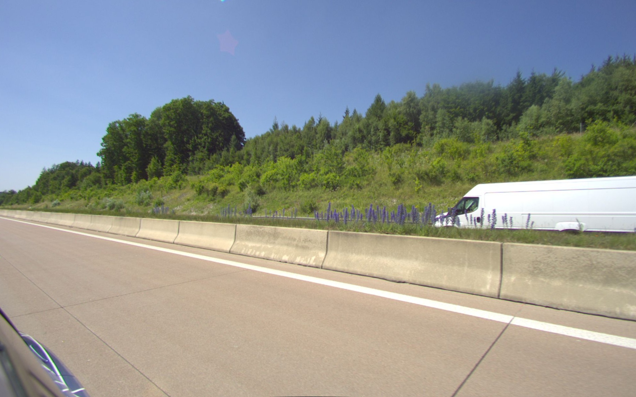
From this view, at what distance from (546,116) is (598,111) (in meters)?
6.61

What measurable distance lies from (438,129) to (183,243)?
56.3 m

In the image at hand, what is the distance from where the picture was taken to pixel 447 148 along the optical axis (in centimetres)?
4121

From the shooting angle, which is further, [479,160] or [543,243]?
[479,160]

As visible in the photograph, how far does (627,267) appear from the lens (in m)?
4.19

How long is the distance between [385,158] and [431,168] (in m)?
14.5

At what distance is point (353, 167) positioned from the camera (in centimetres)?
5220

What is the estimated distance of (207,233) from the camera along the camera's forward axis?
35.0 ft

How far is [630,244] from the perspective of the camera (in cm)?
435

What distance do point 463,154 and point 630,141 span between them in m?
16.4

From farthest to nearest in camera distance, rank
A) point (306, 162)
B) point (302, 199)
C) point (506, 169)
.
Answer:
point (306, 162) > point (302, 199) > point (506, 169)

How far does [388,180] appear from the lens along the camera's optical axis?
40.3 m

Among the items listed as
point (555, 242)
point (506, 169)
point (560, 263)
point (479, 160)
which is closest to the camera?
point (560, 263)

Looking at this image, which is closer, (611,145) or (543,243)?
(543,243)

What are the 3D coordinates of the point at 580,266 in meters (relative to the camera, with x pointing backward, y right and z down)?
(-4.49, 3.63, 0.92)

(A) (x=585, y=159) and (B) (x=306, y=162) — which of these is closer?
(A) (x=585, y=159)

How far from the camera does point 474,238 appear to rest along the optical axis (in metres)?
5.65

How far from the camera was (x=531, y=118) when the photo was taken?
4892cm

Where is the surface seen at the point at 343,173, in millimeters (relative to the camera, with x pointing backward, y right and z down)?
(-43507, 3941, -3066)

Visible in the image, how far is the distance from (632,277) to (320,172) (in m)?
49.8

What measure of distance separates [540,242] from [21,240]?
59.6ft

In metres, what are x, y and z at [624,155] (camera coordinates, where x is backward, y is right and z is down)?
(-28.57, 26.94, -3.52)

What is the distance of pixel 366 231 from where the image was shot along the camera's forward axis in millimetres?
7115
